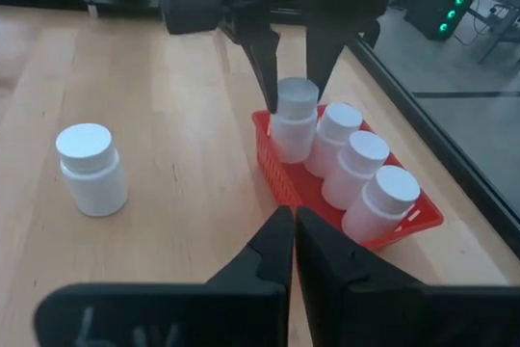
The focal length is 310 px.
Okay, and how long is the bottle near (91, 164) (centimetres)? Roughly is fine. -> 7cm
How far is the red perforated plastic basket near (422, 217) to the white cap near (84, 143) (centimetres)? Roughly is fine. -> 26cm
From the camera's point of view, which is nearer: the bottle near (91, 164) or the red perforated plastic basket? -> the bottle
